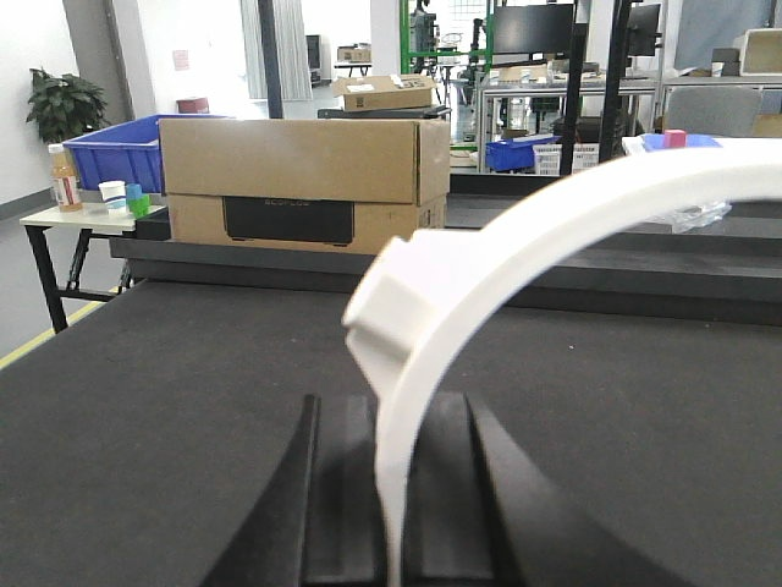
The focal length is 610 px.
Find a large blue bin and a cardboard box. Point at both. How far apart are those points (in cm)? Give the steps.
Large blue bin: at (124, 152), depth ≈ 167.3 cm
Cardboard box: at (346, 186), depth ≈ 98.0 cm
Difference across the image ≈ 68.2 cm
Depth difference = 167.3 − 98.0 = 69.3 cm
Total distance = √(difference across the image² + depth difference²) = √(68.2² + 69.3²) = 97.2 cm
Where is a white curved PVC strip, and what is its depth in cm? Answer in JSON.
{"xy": [430, 290], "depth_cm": 8.9}
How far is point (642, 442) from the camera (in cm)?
65.2
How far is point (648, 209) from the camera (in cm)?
8.6
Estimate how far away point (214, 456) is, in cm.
66.6
